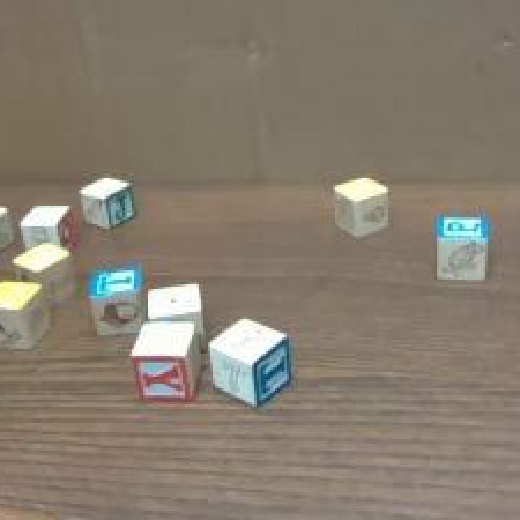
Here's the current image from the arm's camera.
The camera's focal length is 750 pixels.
The pale cube at pixel <250, 345> sits 39 cm from the camera.
The pale cube at pixel <250, 345> measures 5 cm across.
